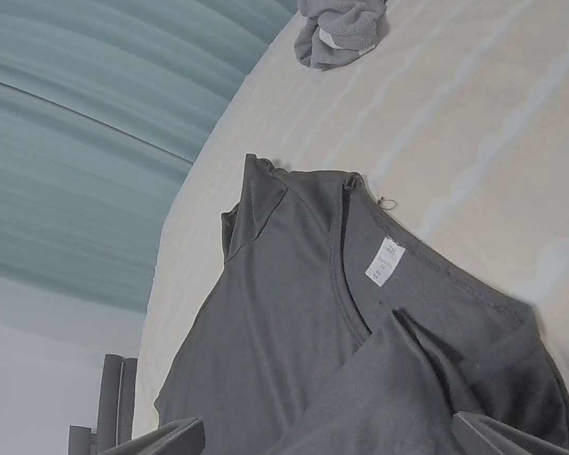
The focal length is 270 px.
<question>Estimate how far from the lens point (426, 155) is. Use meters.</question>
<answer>Along the camera's viewing axis, point (426, 155) is 0.19 m out.</answer>
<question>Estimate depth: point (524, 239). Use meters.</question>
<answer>Relative to the camera, point (524, 239) sits at a depth of 0.11 m.</answer>
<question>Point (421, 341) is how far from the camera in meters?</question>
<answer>The distance between the lens and point (421, 341) is 0.13 m.</answer>
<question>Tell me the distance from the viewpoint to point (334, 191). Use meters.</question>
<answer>From where the picture was taken, point (334, 191) is about 0.26 m away.</answer>
